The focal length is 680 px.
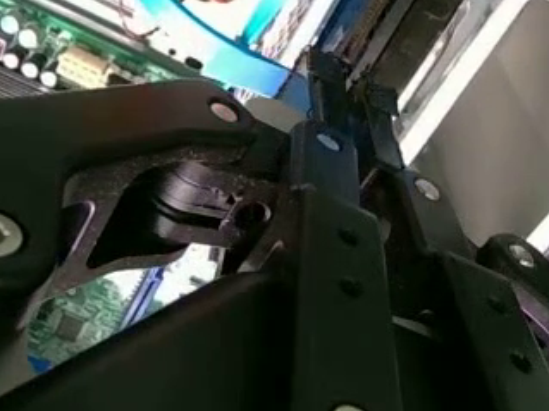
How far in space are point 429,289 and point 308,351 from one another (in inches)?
1.36

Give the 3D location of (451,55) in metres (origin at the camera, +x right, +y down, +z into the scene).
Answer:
(0.046, -0.039, 0.174)

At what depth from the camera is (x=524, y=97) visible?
0.267 meters

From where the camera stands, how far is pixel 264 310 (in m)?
0.086

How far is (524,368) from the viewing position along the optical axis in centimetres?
8.6

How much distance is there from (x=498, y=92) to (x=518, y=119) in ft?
0.100

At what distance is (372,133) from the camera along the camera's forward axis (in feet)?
0.453

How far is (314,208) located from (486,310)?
27 mm

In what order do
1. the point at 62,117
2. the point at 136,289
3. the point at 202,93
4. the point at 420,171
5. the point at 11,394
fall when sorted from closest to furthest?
the point at 11,394 < the point at 62,117 < the point at 202,93 < the point at 420,171 < the point at 136,289

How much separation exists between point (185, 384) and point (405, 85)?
0.409 feet

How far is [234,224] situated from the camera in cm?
11.8

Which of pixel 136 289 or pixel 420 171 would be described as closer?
pixel 420 171

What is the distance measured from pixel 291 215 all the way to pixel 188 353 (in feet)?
0.095

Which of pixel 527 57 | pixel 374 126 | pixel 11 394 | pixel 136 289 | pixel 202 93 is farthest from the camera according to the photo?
pixel 136 289

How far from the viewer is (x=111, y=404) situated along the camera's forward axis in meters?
0.067

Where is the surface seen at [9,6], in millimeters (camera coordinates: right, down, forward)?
(-125, -94, 318)

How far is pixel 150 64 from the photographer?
334 millimetres

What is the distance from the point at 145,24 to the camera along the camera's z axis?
322 millimetres

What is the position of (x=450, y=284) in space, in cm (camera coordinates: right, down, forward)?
(2.5, 1.1, 9.5)

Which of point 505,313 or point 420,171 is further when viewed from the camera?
point 420,171

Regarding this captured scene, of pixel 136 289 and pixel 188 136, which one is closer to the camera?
pixel 188 136

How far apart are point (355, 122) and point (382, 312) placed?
0.063 m

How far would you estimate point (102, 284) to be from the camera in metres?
0.418
